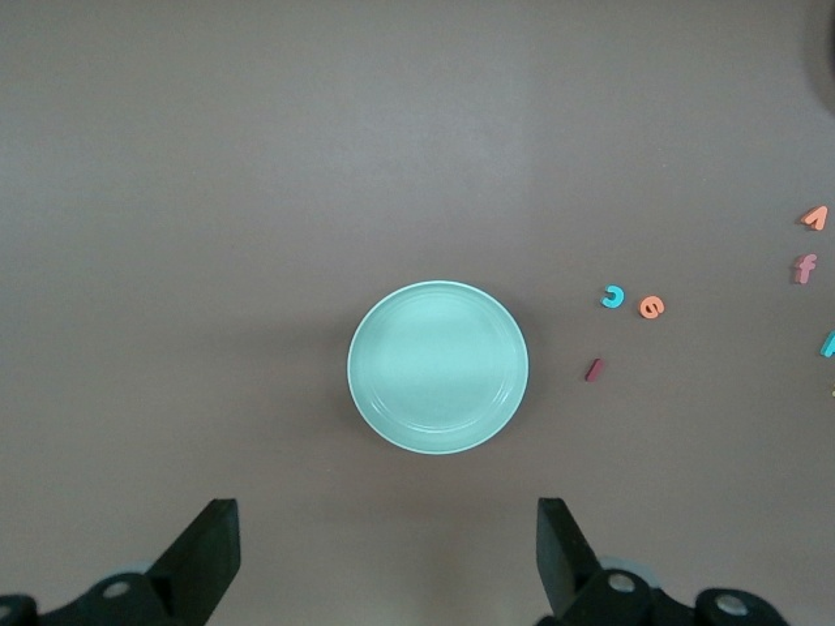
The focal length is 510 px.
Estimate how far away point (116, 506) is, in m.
0.604
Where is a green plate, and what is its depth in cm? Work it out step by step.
Pixel: (439, 352)
Endpoints: (347, 367), (527, 367)
Span in the image = 527 - 347 = 180 px
Physical span ≈ 19.6 cm
Depth = focal length × physical span / span in the image = 510 × 19.6 / 180 = 55.5 cm
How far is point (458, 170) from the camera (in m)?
0.536
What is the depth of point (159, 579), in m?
0.113
